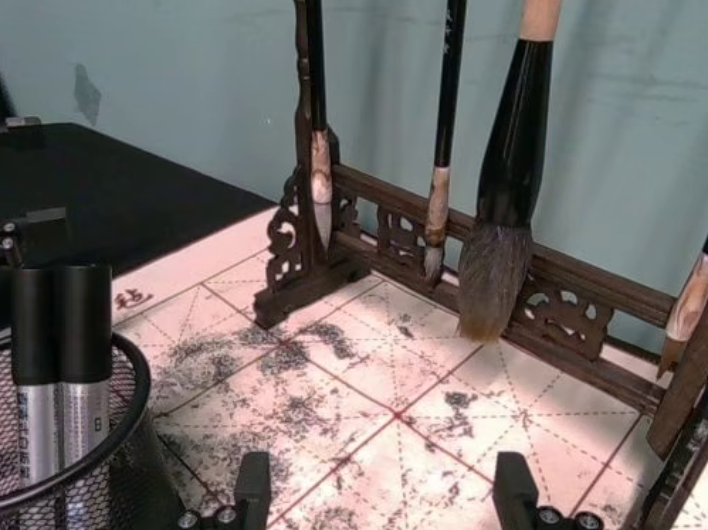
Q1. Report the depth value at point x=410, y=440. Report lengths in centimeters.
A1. 29.6 centimeters

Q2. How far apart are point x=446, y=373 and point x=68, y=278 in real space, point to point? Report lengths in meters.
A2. 0.220 meters

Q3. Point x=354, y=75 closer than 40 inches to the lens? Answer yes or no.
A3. Yes

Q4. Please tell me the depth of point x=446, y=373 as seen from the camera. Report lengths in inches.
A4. 13.4 inches

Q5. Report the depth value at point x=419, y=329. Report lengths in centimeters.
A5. 37.7 centimeters

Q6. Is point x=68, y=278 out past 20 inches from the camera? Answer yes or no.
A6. No

